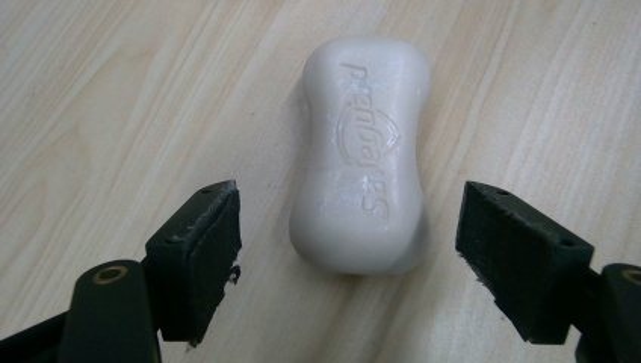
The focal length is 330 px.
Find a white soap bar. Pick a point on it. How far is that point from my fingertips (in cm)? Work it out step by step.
Where the fingertips would meet: at (348, 203), depth: about 11.4 cm
White soap bar: at (362, 152), depth: about 11.4 cm
Ahead = object depth - fingertip depth = 11.4 - 11.4 = 0.0 cm
Right of the fingertips: about 0.5 cm
Down from the fingertips: about -1.8 cm
Distance = sqrt(ahead^2 + right^2 + down^2) = sqrt(0.0^2 + 0.5^2 + (-1.8)^2) = 1.9 cm
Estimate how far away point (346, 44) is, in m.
0.125
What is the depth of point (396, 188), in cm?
11.1
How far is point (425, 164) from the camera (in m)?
0.142
